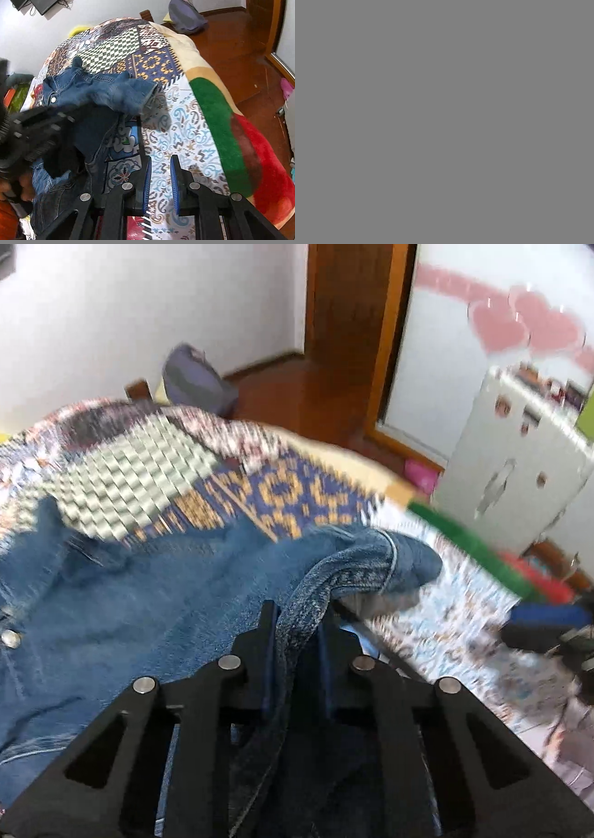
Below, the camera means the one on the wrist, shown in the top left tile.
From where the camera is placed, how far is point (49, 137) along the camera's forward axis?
0.105 m

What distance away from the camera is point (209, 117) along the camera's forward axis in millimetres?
161

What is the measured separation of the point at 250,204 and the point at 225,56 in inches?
46.56

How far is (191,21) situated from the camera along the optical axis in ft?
3.481

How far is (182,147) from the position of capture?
17.5cm

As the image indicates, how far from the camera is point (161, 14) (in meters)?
1.235

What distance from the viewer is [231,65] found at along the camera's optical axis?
85.0 cm

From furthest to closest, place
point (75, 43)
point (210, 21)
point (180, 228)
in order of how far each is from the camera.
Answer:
1. point (210, 21)
2. point (75, 43)
3. point (180, 228)

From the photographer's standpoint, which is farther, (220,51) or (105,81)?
(220,51)

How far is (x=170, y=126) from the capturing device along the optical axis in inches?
7.89

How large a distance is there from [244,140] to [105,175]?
21.0 cm

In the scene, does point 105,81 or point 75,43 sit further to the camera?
point 75,43

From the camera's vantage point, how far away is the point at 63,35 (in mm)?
1119

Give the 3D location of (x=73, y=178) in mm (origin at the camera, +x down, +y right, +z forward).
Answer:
(94, -125, 191)

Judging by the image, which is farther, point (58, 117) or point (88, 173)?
point (88, 173)

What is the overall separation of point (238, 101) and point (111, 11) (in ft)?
4.736

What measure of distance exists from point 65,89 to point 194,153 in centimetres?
38.6

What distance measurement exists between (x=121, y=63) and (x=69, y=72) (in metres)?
0.180

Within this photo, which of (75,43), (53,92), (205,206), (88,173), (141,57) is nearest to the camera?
(205,206)

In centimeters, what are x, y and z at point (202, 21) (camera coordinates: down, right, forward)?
(-100.3, 52.5, 105.1)

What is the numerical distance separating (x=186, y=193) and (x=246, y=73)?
1.060m

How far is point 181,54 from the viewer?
0.259 m

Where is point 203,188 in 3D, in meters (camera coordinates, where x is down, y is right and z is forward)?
(0.039, 0.031, 0.067)
